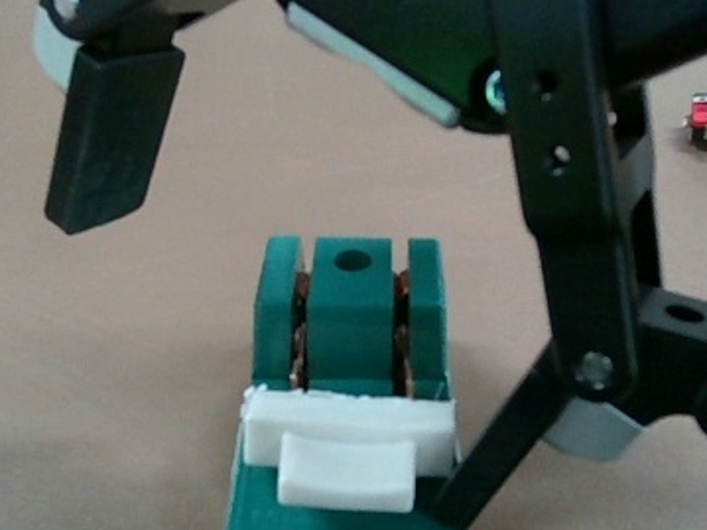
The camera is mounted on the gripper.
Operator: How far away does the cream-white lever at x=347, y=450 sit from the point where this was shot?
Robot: Roughly 129 millimeters.
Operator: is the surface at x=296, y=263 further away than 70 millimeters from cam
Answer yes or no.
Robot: Yes.
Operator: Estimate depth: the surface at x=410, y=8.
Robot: Roughly 104 millimeters.
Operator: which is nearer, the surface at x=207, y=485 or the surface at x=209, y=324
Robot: The surface at x=207, y=485.
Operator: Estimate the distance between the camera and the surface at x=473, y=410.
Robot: Roughly 199 millimeters.
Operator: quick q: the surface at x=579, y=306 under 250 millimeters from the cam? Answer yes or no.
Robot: Yes.
